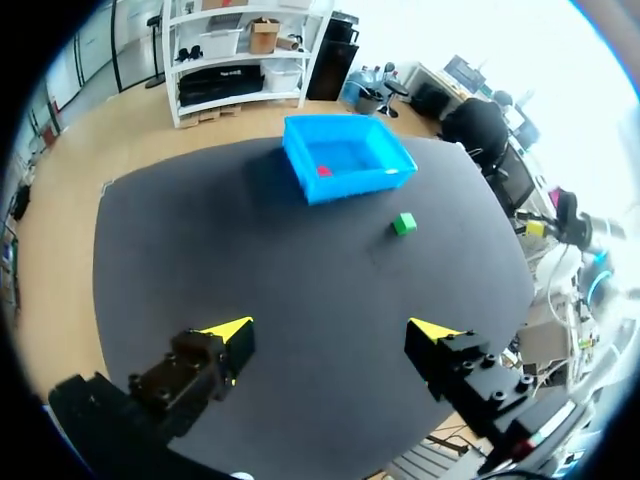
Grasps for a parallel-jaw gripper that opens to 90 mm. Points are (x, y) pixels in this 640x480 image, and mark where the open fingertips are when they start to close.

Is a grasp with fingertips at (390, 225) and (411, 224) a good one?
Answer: Yes

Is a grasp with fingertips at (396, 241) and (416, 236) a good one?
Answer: No

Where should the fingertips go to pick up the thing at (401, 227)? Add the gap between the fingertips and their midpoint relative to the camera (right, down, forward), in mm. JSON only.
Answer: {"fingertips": [[389, 211], [413, 241]], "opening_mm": 73, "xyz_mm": [137, -35, 384]}

